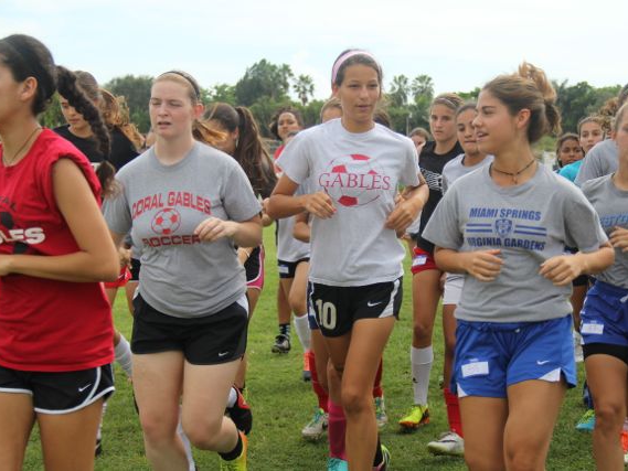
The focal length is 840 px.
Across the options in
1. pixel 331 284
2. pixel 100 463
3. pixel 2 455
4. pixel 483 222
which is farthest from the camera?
pixel 100 463

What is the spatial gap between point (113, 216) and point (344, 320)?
1.44m

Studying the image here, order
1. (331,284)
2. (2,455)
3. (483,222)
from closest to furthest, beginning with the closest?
(2,455) → (483,222) → (331,284)

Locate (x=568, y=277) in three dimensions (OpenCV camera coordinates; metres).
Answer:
(1.18, 0.19, 3.86)

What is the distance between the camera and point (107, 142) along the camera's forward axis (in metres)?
4.03

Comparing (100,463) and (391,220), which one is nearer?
(391,220)

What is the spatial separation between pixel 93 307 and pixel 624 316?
3031mm

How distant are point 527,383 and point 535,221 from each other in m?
0.77

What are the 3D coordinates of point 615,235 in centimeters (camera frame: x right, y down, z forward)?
(170, 0, 469)

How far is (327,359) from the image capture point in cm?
541

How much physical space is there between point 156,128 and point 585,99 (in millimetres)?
76227

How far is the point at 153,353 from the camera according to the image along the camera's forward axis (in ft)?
14.4

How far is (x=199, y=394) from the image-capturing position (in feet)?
14.1

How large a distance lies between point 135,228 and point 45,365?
1124 millimetres

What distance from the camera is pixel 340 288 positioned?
486 cm

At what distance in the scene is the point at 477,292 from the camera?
4128mm

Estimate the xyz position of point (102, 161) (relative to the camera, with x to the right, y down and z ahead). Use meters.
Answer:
(-1.04, -0.36, 4.11)

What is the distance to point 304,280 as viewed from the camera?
7.83 m

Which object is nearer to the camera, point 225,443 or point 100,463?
point 225,443

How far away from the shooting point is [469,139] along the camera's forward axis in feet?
20.2

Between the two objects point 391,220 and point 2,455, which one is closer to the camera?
point 2,455

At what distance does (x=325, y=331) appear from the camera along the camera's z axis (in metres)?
4.96

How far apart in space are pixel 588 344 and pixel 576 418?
2034 millimetres
